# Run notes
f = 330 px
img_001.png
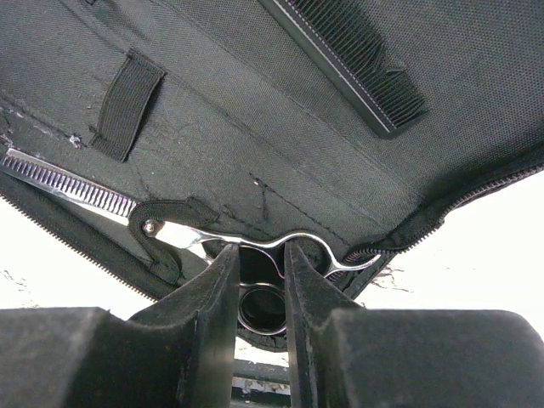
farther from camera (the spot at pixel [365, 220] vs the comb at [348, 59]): the spot at pixel [365, 220]
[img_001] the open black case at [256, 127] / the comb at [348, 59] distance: 4.3 centimetres
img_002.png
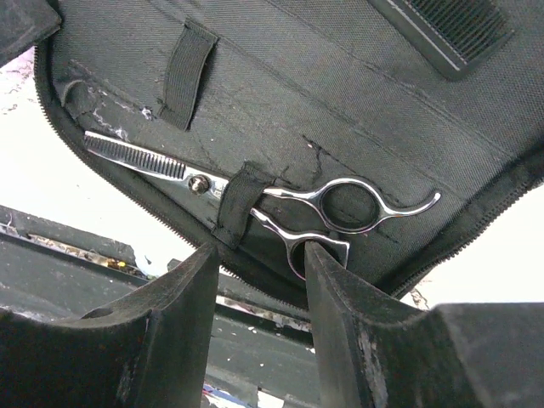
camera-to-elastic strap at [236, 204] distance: 15.3 centimetres
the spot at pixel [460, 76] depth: 10.7 centimetres
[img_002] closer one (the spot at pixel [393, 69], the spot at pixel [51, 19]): the spot at pixel [393, 69]
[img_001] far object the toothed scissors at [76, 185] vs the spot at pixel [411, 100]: the toothed scissors at [76, 185]
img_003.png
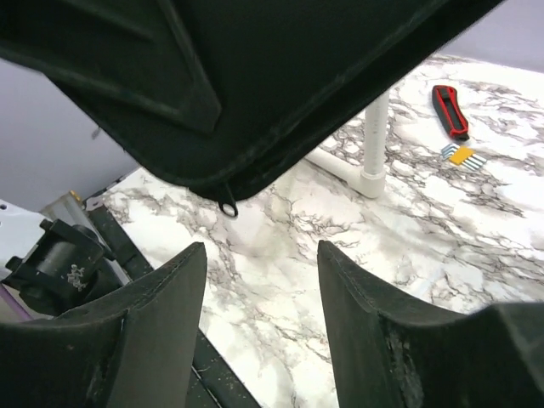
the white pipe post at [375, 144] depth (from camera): 40.3 centimetres
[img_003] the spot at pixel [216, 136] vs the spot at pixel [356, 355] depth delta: 5.5 centimetres
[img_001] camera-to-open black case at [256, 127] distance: 13.5 centimetres
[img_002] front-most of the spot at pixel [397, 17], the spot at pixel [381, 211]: the spot at pixel [397, 17]
